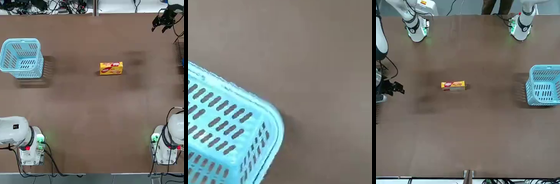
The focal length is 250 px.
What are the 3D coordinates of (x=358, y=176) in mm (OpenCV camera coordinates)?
(201, 218, 639)

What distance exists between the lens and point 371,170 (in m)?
0.640

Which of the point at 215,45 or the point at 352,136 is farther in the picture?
the point at 352,136

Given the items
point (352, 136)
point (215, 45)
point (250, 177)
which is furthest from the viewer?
point (352, 136)

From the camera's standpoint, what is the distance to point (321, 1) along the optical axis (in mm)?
607

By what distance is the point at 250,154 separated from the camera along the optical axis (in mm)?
545

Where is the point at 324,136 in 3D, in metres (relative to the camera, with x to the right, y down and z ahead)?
(0.112, 0.114, 0.626)

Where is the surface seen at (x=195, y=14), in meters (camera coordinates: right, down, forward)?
(-0.204, -0.185, 0.584)

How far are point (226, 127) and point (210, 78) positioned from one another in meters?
0.212

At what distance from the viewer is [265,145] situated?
459mm

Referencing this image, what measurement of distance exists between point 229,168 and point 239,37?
0.323 meters

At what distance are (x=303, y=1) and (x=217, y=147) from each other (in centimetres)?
41.2

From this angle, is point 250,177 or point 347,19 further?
point 347,19

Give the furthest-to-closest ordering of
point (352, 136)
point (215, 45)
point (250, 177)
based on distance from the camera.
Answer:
point (352, 136)
point (215, 45)
point (250, 177)

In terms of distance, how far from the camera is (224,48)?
0.594 metres

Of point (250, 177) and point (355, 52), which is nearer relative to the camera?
point (250, 177)

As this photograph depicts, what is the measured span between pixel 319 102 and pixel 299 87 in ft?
0.202

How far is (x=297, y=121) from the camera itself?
61.8 cm

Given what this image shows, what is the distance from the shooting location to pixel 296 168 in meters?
0.625

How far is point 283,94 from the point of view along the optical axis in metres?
0.612

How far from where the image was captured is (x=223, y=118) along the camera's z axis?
60.0 centimetres

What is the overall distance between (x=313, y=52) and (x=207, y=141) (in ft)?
1.126

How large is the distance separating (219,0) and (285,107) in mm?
299
